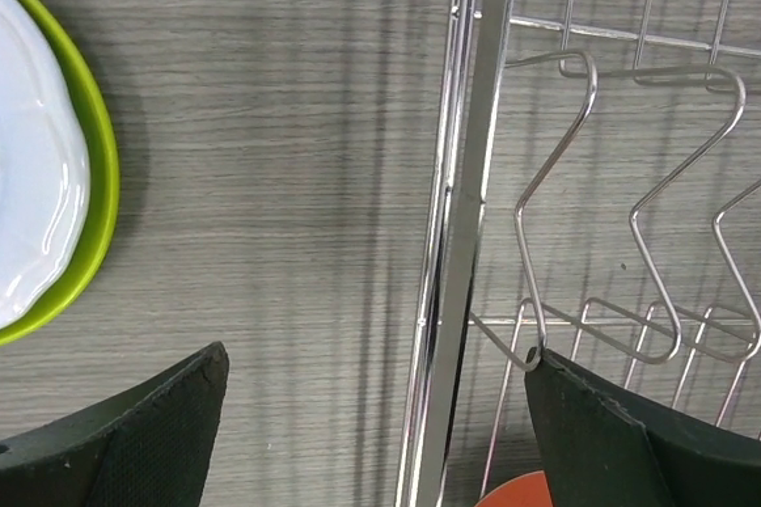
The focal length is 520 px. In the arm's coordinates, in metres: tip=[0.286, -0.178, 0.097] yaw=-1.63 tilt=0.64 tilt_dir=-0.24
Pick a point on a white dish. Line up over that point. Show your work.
White dish: pixel (29, 143)
Going straight down, the gripper lands at: (357, 288)
Error right in the image ~ -0.114 m
Error up in the image ~ 0.060 m
Image right, in the arm's axes = (cos(yaw), sin(yaw)) = (cos(-1.63), sin(-1.63)) = (-0.059, -0.998)
Image up, in the arm's axes = (-sin(yaw), cos(yaw)) = (0.998, -0.059)
Move = error right * image right + error up * image up = -0.114 * (-0.059, -0.998) + 0.060 * (0.998, -0.059) = (0.067, 0.110) m
Target = tip + move = (0.286, -0.178) + (0.067, 0.110) = (0.353, -0.068) m
Distance to move = sqrt(0.067**2 + 0.110**2) = 0.129 m
Lined up before the move (within 0.02 m)? 0.129 >= 0.02, so no
